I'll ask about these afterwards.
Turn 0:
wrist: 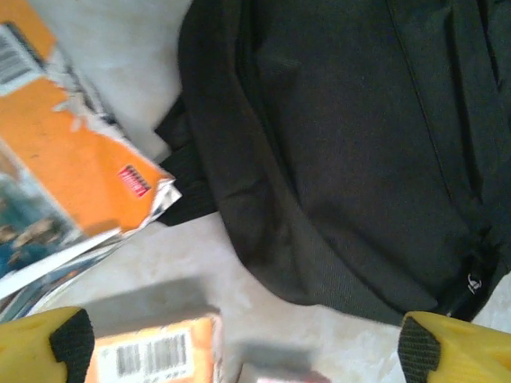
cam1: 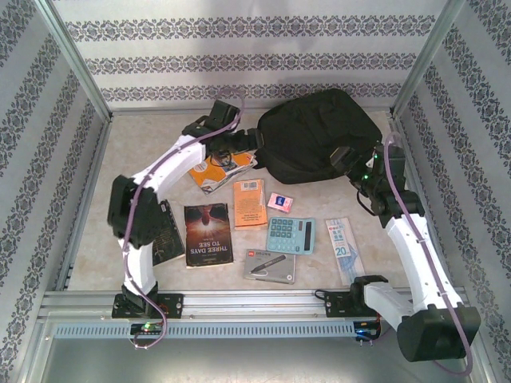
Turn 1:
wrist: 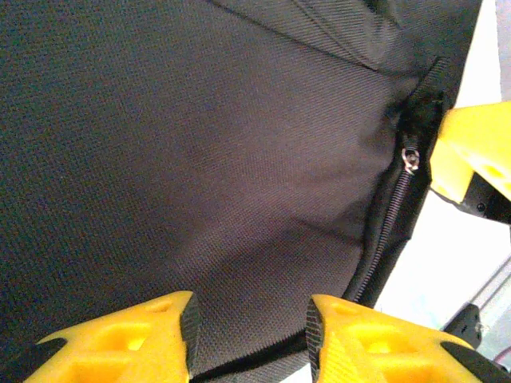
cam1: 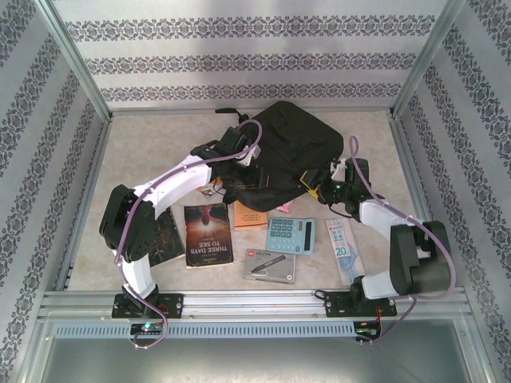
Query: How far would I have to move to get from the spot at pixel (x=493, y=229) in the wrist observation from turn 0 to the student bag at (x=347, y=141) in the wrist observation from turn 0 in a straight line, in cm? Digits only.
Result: 19.2
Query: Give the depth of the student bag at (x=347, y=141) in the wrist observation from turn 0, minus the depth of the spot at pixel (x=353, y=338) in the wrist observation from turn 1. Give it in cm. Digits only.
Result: 13.7
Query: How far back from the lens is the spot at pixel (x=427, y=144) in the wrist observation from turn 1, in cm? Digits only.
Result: 19.7
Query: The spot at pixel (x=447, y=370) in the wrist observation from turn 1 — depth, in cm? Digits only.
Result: 5.5
